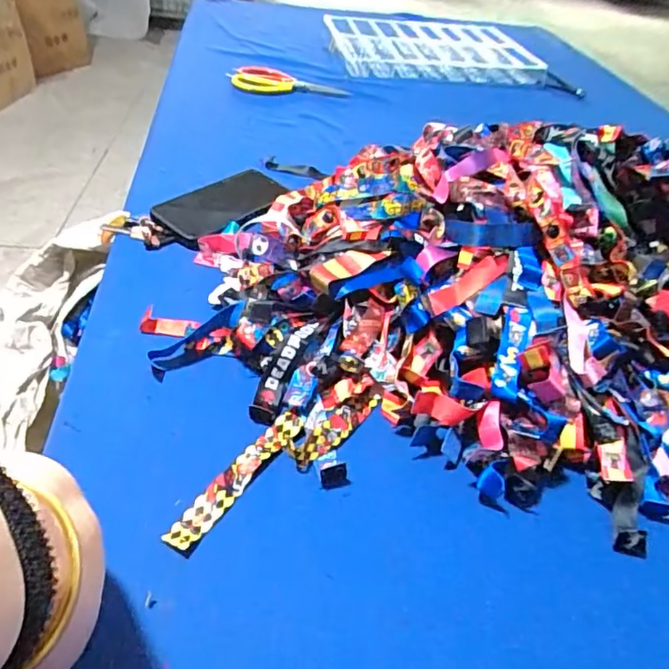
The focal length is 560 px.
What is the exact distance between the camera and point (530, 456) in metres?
0.408

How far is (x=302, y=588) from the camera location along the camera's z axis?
0.348 m

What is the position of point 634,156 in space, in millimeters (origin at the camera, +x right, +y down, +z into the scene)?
(308, -183, 586)

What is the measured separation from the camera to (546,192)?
0.510 meters

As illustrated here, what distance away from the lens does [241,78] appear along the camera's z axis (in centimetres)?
102.5

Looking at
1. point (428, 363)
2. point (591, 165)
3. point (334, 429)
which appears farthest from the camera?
point (591, 165)

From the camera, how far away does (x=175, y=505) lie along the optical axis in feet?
1.226

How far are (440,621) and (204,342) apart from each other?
11.33 inches

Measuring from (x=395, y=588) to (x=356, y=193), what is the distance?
0.369 metres

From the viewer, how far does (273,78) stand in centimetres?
103.5

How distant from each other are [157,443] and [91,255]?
888 millimetres

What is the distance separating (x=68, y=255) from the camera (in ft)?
3.762

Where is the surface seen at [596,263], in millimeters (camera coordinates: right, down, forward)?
(228, -62, 497)

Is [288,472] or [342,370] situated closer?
[288,472]

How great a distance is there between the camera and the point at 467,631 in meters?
0.342

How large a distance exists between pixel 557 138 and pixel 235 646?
1.822 feet

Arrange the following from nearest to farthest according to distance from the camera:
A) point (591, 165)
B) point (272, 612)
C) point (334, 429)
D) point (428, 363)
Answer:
point (272, 612) < point (334, 429) < point (428, 363) < point (591, 165)

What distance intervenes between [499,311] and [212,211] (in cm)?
33.8

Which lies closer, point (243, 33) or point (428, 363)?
point (428, 363)

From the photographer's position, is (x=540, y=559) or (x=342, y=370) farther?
(x=342, y=370)

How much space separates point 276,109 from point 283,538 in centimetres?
78.9

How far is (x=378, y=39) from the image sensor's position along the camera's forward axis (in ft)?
4.170

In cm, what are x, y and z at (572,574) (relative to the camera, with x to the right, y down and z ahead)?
(15.8, 16.0, 37.9)
